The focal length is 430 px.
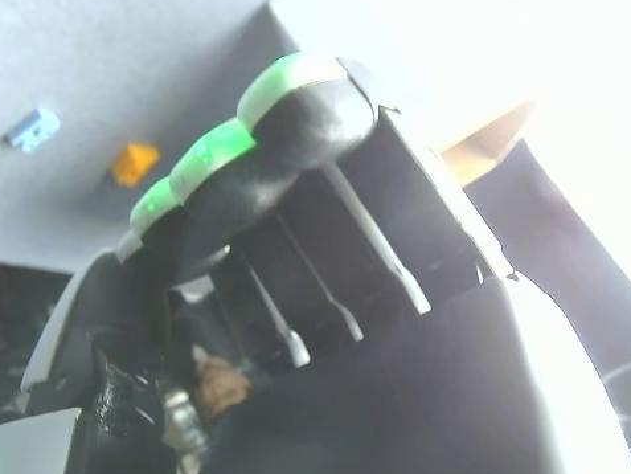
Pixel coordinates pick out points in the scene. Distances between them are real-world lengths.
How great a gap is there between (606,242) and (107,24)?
2.031 ft

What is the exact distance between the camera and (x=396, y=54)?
0.31 m

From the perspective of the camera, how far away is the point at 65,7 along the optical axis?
0.26 m

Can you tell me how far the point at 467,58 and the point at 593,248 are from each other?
42.9cm

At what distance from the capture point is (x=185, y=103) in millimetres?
386

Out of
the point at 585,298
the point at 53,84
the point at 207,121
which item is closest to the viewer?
the point at 53,84

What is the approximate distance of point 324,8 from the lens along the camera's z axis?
32.8 cm

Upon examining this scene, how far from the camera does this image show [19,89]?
28.7 centimetres

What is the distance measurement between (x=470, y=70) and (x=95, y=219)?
38.4 cm

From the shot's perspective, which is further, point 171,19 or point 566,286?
point 566,286

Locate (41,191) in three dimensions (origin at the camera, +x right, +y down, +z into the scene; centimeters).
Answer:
(-24.0, -4.0, 38.1)

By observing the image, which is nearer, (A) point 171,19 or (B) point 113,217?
(A) point 171,19

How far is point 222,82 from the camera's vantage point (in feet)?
1.28

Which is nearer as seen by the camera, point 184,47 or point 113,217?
point 184,47

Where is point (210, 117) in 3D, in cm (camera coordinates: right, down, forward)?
(-9.9, -11.2, 42.0)

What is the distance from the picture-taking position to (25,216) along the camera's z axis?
1.299 ft

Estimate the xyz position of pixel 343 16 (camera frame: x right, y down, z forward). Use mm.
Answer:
(19, -155, 324)

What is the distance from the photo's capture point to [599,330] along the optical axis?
59.2cm

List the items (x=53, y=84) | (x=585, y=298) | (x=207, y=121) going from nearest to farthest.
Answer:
(x=53, y=84)
(x=207, y=121)
(x=585, y=298)

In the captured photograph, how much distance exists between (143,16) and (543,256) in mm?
590

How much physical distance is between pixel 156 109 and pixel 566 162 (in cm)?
51.9

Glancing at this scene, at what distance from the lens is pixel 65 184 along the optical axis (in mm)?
390

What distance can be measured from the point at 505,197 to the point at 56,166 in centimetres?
58.3
